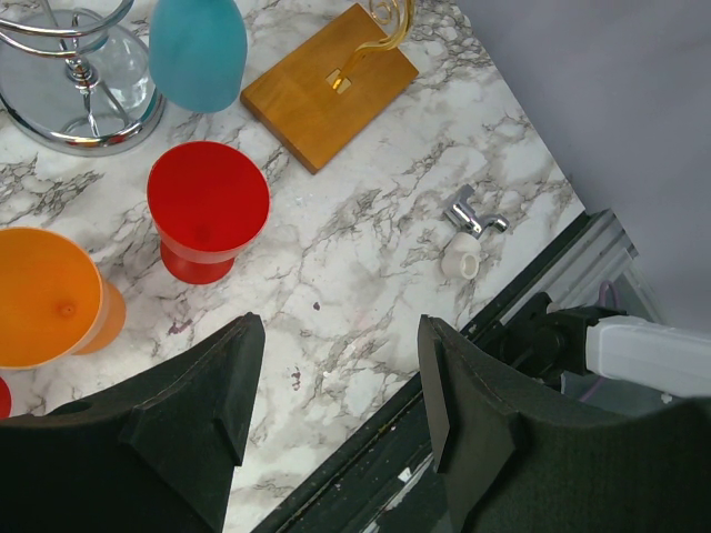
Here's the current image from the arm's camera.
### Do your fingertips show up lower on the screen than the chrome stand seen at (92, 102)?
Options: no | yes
yes

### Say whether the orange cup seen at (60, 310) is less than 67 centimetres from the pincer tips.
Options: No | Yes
Yes

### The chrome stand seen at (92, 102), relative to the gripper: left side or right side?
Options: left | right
left

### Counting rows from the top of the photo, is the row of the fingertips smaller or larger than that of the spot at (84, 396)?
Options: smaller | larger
smaller

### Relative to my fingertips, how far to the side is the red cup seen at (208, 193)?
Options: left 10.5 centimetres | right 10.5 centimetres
left 10.5 centimetres

